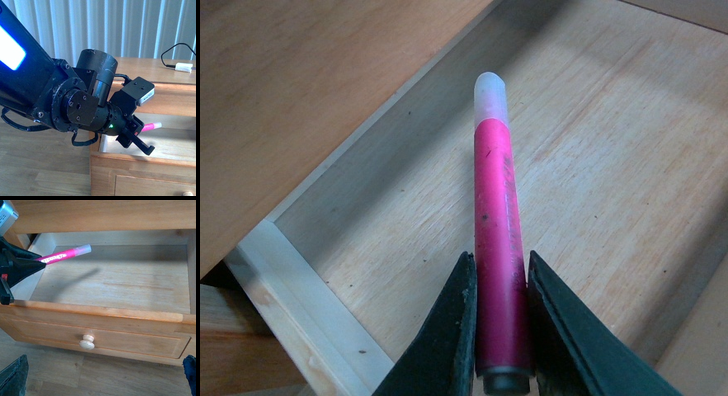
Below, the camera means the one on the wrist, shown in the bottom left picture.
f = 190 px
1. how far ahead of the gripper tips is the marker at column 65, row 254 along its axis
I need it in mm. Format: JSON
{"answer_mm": 263}
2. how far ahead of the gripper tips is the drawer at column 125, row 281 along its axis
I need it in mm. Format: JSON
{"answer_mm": 317}
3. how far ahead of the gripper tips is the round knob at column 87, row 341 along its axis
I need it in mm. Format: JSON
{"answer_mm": 162}
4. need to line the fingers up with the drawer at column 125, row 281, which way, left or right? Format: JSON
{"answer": "right"}
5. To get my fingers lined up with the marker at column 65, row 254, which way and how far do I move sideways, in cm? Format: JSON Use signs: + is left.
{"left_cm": 4.6}
